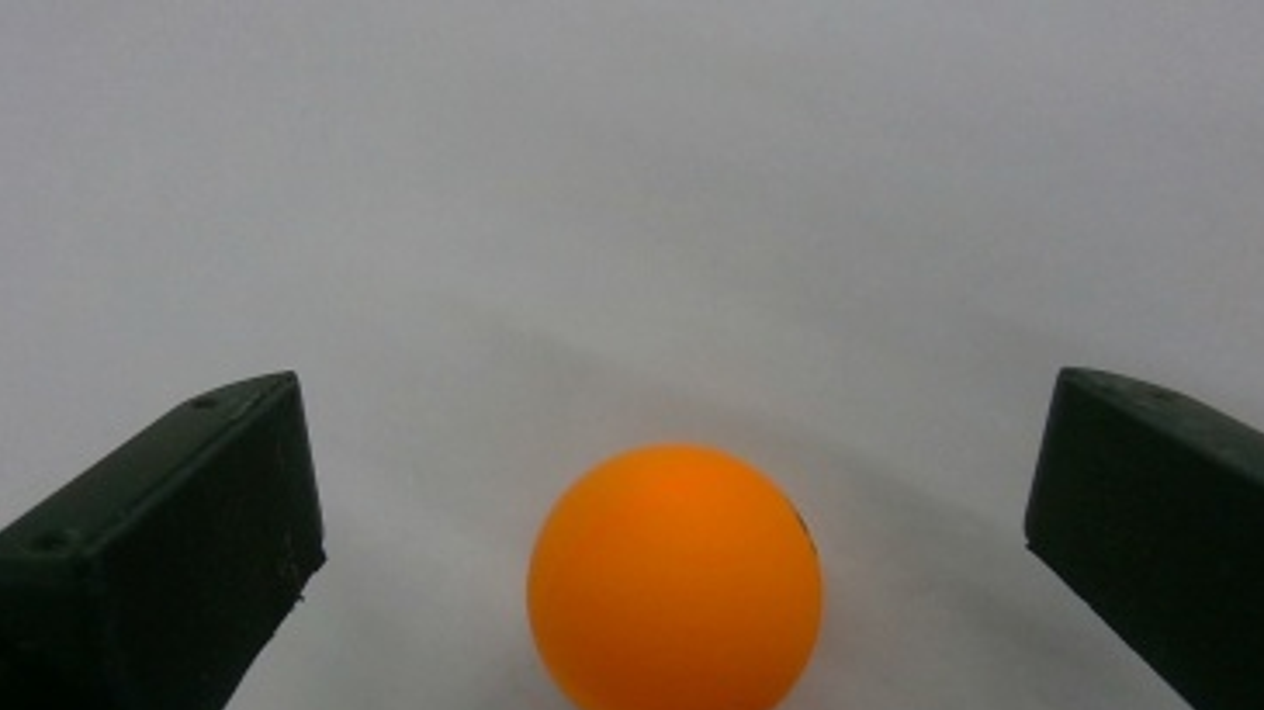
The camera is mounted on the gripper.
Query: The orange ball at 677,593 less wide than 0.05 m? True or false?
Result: true
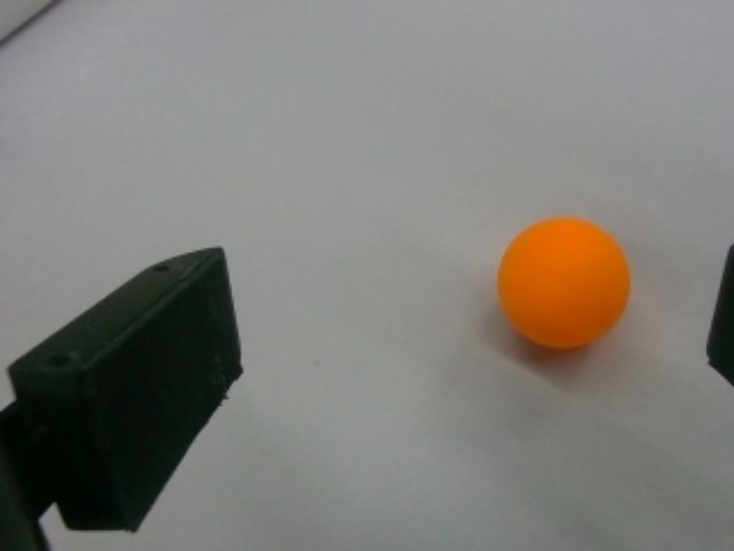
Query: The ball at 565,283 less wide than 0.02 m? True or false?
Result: false
